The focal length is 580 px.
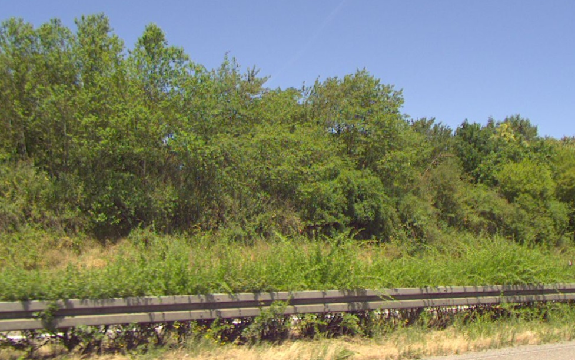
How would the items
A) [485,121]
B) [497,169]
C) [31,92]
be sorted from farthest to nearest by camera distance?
[485,121] → [497,169] → [31,92]

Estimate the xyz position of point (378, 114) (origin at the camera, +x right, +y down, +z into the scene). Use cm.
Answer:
(622, -435, 4100)

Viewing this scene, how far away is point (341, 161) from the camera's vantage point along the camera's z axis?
127ft

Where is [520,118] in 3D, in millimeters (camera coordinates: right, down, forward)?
(27398, -6897, 70588)

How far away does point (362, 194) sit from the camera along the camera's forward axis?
1488 inches

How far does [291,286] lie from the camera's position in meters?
7.82

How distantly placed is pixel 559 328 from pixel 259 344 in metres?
5.30

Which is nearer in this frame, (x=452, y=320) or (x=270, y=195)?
(x=452, y=320)

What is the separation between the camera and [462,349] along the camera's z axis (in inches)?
305

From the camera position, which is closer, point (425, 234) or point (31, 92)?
point (31, 92)

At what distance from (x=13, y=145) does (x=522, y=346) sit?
30.5m

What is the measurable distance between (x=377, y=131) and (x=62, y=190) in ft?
71.3

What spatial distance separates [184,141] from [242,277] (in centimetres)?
2276

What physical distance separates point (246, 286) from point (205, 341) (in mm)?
974

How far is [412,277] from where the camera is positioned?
29.9 ft

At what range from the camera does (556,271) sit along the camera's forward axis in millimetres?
10933

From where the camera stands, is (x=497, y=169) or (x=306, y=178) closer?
(x=306, y=178)

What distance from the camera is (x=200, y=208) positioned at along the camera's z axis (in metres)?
32.3

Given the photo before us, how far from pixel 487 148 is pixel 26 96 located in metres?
42.5

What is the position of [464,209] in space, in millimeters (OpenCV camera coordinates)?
(13303, 2186, 44266)

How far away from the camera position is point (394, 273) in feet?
29.7

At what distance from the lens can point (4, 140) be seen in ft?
95.0

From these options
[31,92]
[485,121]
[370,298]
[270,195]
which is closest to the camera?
[370,298]
